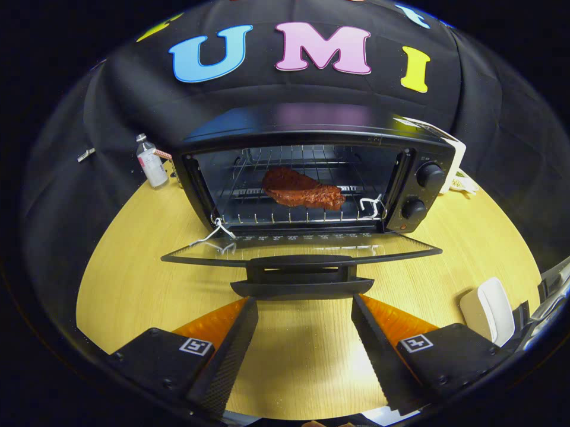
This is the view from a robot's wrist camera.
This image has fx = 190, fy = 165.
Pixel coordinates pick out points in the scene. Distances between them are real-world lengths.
(1) How far would I have to move to get from the spot at x=312, y=324 to the spot at x=289, y=301 in a straight line? Answer in a sentence.
Solution: The distance separating the spot at x=312, y=324 and the spot at x=289, y=301 is roughly 43 mm.
(2) the spot at x=243, y=128 further than 95 mm from cam
Yes or no?
Solution: yes
(3) The spot at x=314, y=319 is how far from the spot at x=405, y=182? Answer in a sentence.
Solution: The vector from the spot at x=405, y=182 to the spot at x=314, y=319 has a length of 210 mm.
(4) Compare the depth of the spot at x=405, y=182 and the spot at x=408, y=146. Which is farther? Answer in a sentence.
Solution: Between the spot at x=408, y=146 and the spot at x=405, y=182, the one that lies farther from the camera is the spot at x=405, y=182.
(5) farther from camera: the spot at x=289, y=301 or the spot at x=243, y=253? Answer in a sentence.
Solution: Between the spot at x=289, y=301 and the spot at x=243, y=253, the object deeper in the scene is the spot at x=243, y=253.
(6) What's the range from the camera to the spot at x=314, y=319? Answer in a sentence.
Solution: Seen from the camera, the spot at x=314, y=319 lies at a depth of 189 mm.
